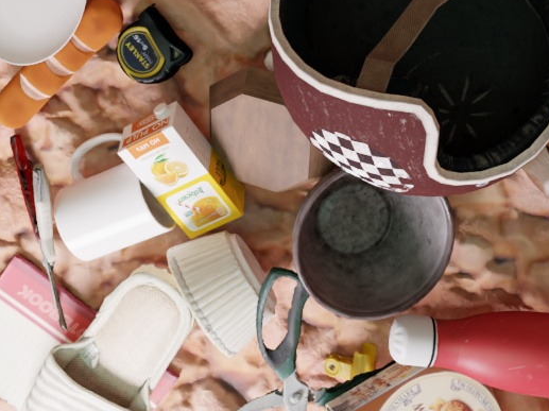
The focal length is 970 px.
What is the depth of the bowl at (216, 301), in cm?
89.9
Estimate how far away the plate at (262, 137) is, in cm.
86.6
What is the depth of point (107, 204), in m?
0.883
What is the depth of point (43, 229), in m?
0.916
